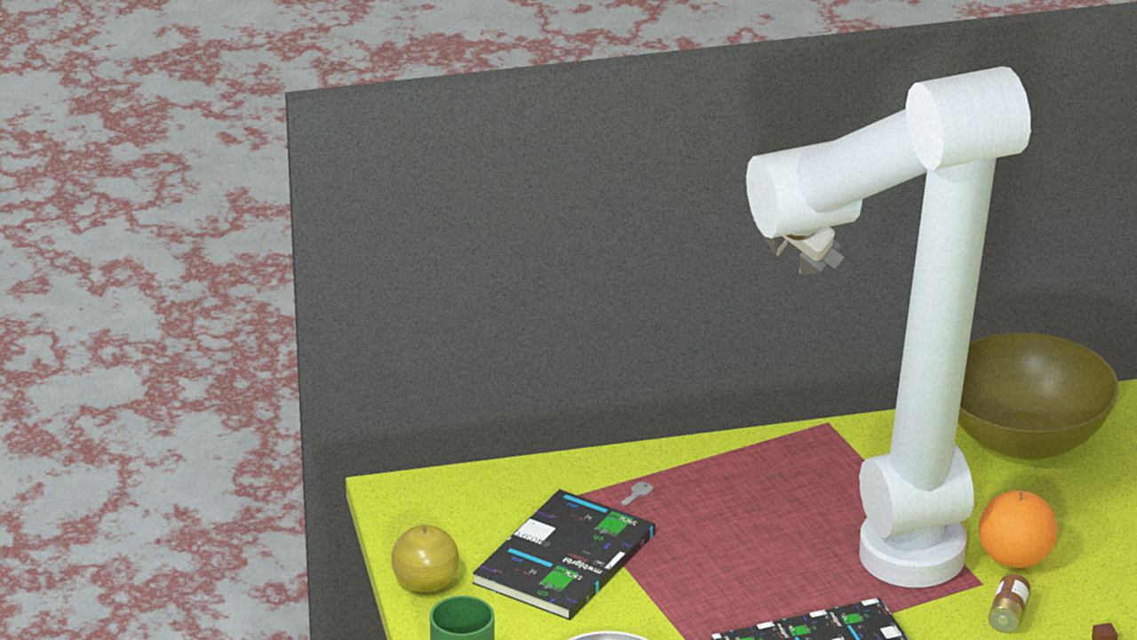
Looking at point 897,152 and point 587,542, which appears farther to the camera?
point 587,542

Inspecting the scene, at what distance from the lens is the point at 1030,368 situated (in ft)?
14.307

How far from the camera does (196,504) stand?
5733mm

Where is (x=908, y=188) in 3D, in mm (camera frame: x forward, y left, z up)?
(4532, -400, 155)

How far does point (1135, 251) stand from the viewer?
15.269ft

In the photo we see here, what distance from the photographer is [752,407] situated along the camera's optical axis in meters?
4.659

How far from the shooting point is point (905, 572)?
160.04 inches

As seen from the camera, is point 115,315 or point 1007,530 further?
point 115,315

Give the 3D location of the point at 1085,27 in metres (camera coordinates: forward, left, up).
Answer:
(4.462, -0.600, 0.339)

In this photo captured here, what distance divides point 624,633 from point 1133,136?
1010 mm

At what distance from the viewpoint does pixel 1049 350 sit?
14.284 ft

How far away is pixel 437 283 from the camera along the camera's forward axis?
446.4 cm

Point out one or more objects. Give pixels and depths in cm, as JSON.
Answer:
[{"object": "battery", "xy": [1009, 603], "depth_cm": 400.6}, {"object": "key", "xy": [638, 492], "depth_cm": 421.7}]

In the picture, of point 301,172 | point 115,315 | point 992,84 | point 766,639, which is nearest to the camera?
point 992,84

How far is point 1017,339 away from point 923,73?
33.5 cm

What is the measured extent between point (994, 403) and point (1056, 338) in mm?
101

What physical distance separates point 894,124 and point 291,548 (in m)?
2.043

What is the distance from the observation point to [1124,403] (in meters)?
4.368
